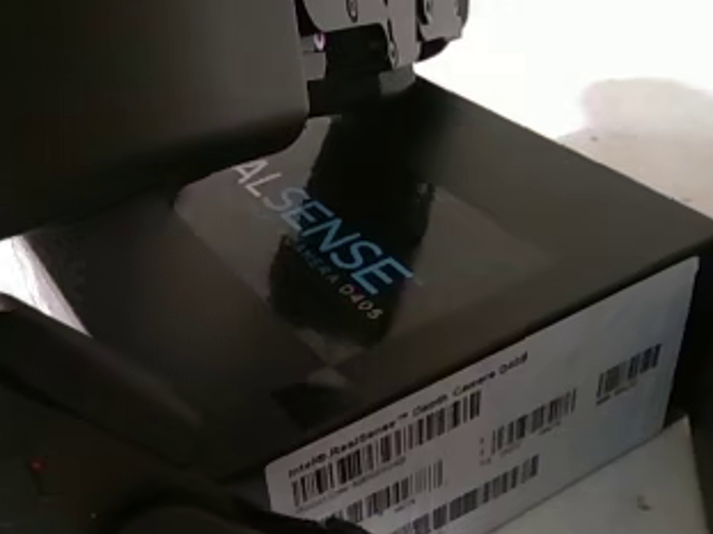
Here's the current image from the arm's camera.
<question>Tell me how far it is between the spot at column 631, row 10 and the black lid located at column 416, row 292. Roughly is fine.</question>
<answer>roughly 0.16 metres</answer>
<question>Find the distance between the spot at column 308, row 308 and the camera. Roughly is fine.</question>
<answer>roughly 0.12 metres</answer>
<question>Does the spot at column 631, row 10 or the black lid located at column 416, row 292 sit farther from the camera?</question>
<answer>the spot at column 631, row 10</answer>
<question>Quick one: depth of the spot at column 507, row 402? Roughly is fine.</question>
<answer>roughly 0.12 metres</answer>
<question>How far do you reckon the spot at column 310, row 489 is from the spot at column 452, row 319? Roughly is fine.</question>
<answer>roughly 0.03 metres</answer>
<question>how far away is the spot at column 452, row 319 from the camera in this shot
Roughly is fine.</question>
<answer>roughly 0.12 metres</answer>
<question>how far is it the spot at column 450, row 331 to the spot at column 308, row 308
Roughly is fine.</question>
<answer>roughly 0.02 metres</answer>
